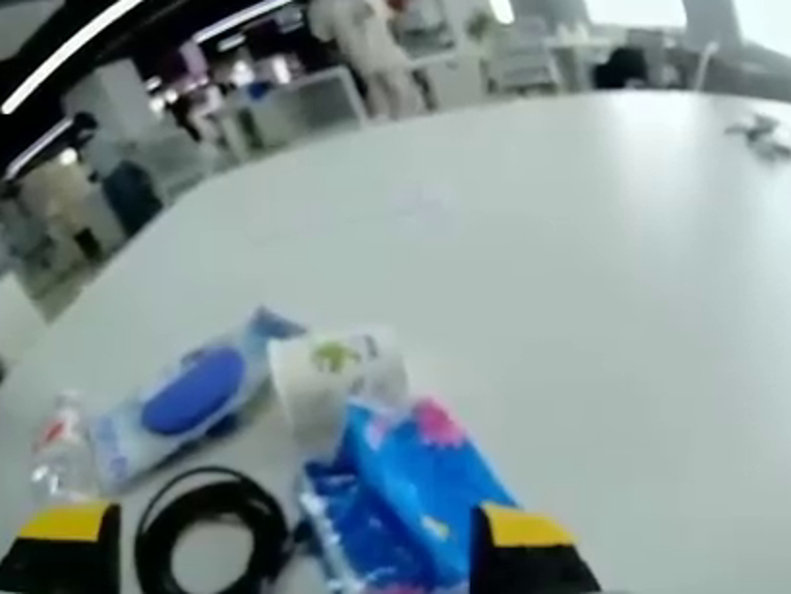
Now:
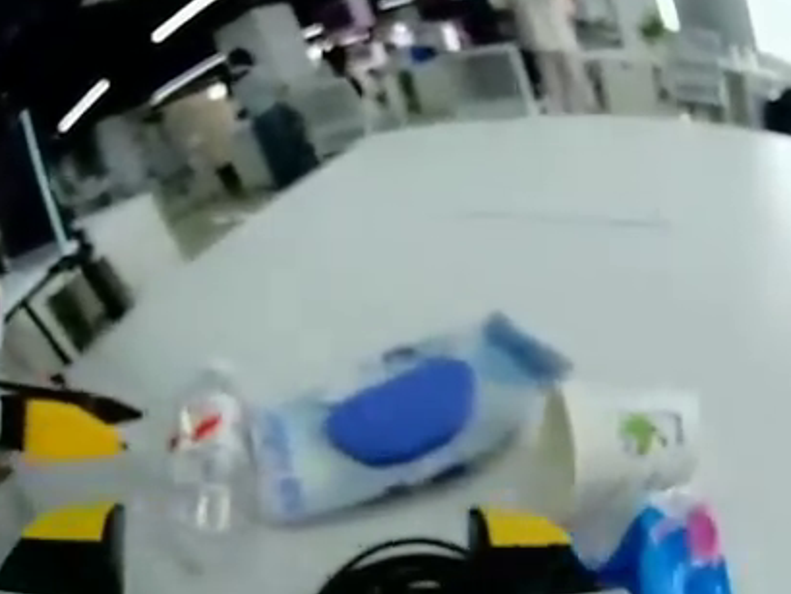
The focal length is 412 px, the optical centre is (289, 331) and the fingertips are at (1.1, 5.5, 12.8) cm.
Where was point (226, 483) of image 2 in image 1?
[72, 468]
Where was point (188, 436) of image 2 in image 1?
[42, 444]
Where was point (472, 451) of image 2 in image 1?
[235, 406]
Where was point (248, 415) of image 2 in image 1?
[86, 420]
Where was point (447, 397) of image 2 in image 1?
[220, 375]
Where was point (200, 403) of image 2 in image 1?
[50, 420]
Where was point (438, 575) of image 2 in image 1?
[221, 496]
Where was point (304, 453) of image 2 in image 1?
[126, 438]
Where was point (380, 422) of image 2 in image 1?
[173, 404]
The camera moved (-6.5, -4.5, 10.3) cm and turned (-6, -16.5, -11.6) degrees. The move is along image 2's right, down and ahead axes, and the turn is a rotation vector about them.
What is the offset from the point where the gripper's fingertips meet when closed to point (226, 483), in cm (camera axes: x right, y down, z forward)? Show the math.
Match in image 1: (72, 468)
Lens distortion: large, but it has little effect on this depth
Corrected for the turn = (72, 468) rotated by (6, 16.5, 11.6) degrees = (194, 381)
Shift in y = 381 - 483 = -102 px
Pixels from centre = 381 - 331 = 50 px
Depth = (focal length * move down - pixels from centre * move ahead) / shift = (412 * (-4.5) - 50 * 10.3) / (-102) = (-1854 - 515) / (-102) = -2369 / (-102) = 23.2 cm
Right of the camera: about -3.7 cm
Down from the camera: about 9.1 cm
Offset = (right, down, depth) - fingertips = (-3.7, 9.1, 23.2) - (1.1, 5.5, 12.8) = (-4.8, 3.6, 10.4) cm
Would closing now pinch that exact spot? no
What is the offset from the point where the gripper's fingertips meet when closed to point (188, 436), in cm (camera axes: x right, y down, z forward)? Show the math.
Match in image 1: (42, 444)
Lens distortion: too large to triangulate
Depth by eye: about 26.3 cm
Right of the camera: about -6.8 cm
Down from the camera: about 7.0 cm
Offset = (right, down, depth) - fingertips = (-6.8, 7.0, 26.3) - (1.1, 5.5, 12.8) = (-7.9, 1.5, 13.5) cm
Would closing now pinch that exact spot? no
